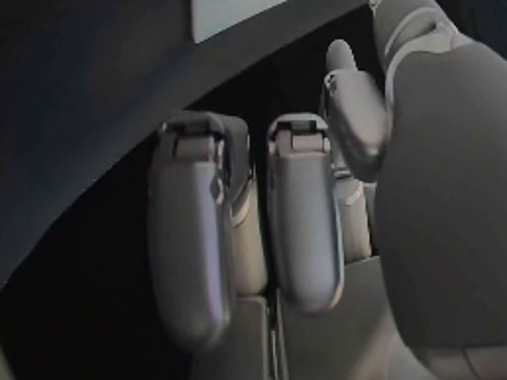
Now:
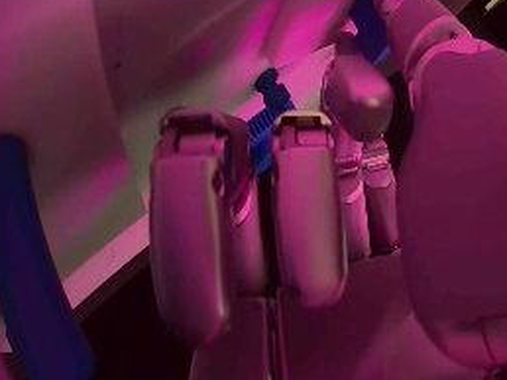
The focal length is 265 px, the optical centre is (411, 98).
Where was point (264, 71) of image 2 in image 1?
out of view
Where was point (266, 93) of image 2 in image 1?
out of view
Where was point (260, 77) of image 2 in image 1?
out of view
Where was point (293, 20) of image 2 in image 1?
out of view
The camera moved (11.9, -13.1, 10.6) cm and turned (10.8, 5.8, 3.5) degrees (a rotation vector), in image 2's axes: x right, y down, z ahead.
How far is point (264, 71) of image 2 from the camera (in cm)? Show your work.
Match in image 1: out of view, so can't triangulate
Estimated depth ~ 12.1 cm
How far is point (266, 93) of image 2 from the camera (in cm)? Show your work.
Match in image 1: out of view, so can't triangulate
Estimated depth ~ 12.3 cm
